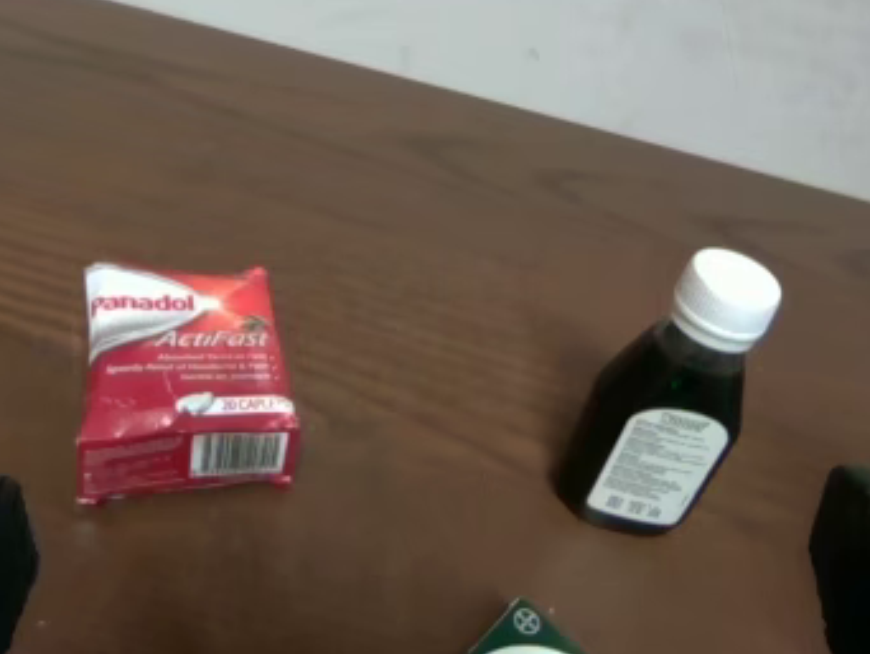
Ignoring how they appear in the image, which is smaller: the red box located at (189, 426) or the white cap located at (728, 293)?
white cap
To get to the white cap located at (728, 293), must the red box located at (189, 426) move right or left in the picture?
right
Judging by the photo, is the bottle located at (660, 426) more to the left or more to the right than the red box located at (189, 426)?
right
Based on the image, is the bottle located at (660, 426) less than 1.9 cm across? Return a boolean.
false
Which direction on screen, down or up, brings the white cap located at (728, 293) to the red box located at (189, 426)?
down
